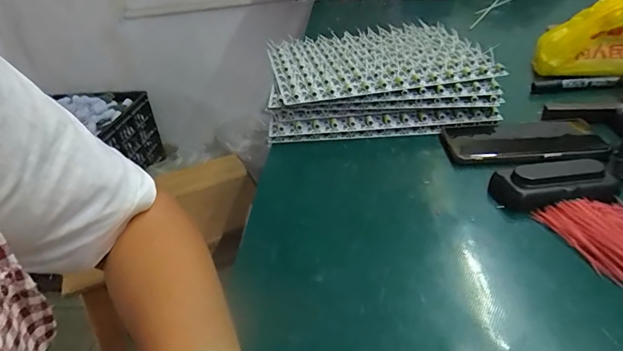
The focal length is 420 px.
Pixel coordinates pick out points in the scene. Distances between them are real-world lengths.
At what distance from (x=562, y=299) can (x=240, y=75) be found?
1.42 m

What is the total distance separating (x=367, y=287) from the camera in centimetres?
33.1

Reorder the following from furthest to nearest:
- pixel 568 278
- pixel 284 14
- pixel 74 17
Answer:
pixel 74 17 → pixel 284 14 → pixel 568 278

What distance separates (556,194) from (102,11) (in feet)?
5.15

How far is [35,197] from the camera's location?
9.38 inches

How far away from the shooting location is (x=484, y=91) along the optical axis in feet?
1.74

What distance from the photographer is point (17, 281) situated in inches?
7.53

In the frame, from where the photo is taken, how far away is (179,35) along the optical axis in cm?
163.2

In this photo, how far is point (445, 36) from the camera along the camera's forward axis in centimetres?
67.3

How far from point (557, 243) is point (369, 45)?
43.9 cm

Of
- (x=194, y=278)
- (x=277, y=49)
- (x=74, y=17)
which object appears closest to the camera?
(x=194, y=278)

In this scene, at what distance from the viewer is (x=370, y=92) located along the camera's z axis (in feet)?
1.75

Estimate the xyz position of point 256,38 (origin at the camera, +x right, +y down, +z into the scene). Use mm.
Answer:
(-191, -470, 1451)

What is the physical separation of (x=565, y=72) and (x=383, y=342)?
0.52 metres

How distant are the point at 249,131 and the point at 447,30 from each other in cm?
99.3

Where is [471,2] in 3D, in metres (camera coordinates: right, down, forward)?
(0.383, -0.414, 1.021)

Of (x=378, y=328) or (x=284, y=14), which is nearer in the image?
(x=378, y=328)

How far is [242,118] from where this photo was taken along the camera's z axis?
1600 millimetres

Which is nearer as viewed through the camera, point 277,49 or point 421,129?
point 421,129

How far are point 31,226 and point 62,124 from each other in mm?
64

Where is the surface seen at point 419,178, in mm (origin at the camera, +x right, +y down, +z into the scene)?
(115, 3, 451)

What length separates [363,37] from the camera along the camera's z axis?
28.11 inches
